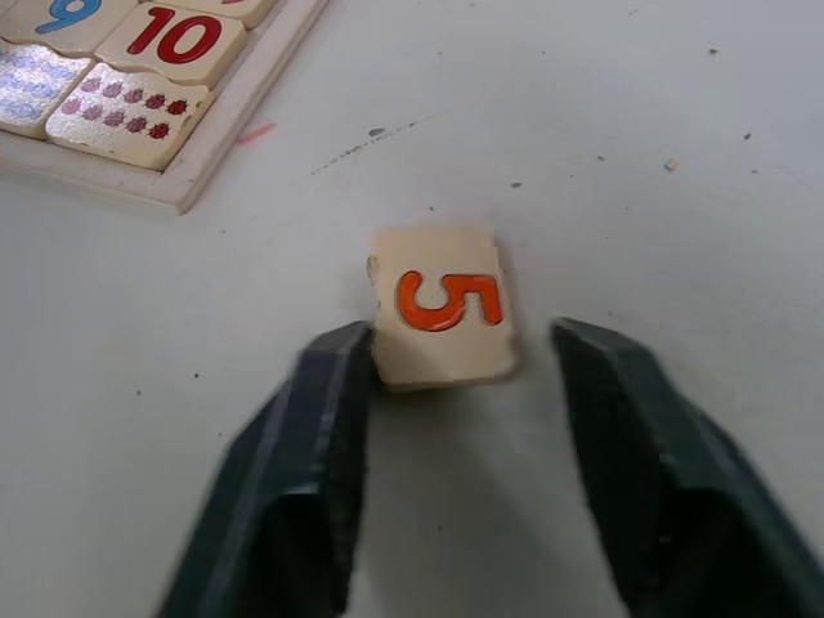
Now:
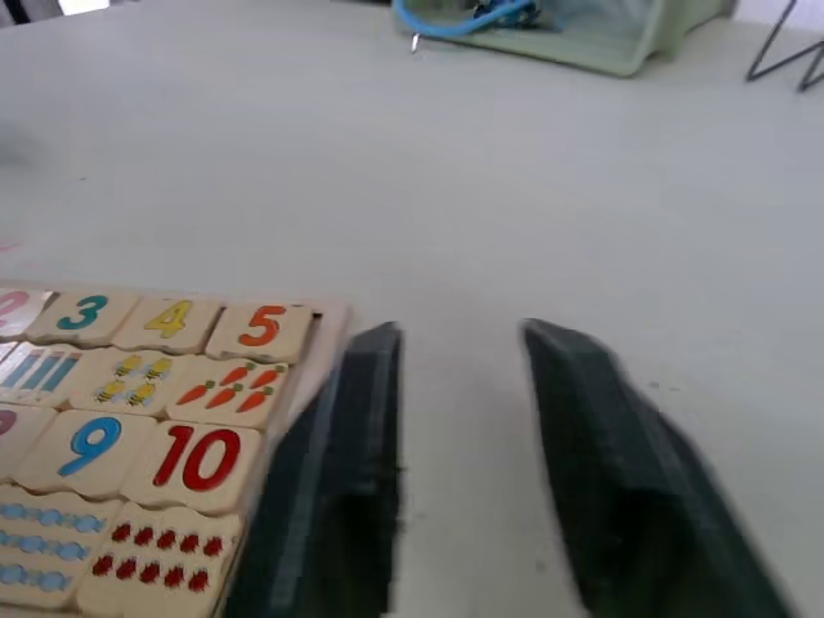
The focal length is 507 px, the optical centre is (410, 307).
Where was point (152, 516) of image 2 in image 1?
[122, 76]
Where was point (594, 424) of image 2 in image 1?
on the gripper
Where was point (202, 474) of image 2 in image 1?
[177, 50]
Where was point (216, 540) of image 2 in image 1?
[182, 102]
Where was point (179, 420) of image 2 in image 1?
[161, 3]
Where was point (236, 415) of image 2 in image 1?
[220, 6]
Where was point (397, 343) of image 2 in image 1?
on the gripper
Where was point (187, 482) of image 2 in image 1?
[161, 54]
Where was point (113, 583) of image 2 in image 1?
[79, 121]
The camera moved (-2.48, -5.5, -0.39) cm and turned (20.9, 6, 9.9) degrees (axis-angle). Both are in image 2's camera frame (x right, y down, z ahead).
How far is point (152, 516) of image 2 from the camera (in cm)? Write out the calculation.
In image 1: (122, 76)
Lens distortion: small
Without the rotation = (122, 76) rotated by (-20.9, -6, -9.9) degrees = (53, 321)
Parallax in y = 321 - 516 = -195 px
Pixels from centre = 321 - 307 = 14 px
Depth = (focal length * move down - pixels from centre * move ahead) / parallax = (507 * (-5.5) - 14 * (-0.39)) / (-195) = (-2788.5 - (-5.46)) / (-195) = -2783.04 / (-195) = 14.3 cm
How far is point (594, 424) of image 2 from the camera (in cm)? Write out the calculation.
In image 1: it moves with the camera, so can't triangulate
Depth by eye: about 6.7 cm
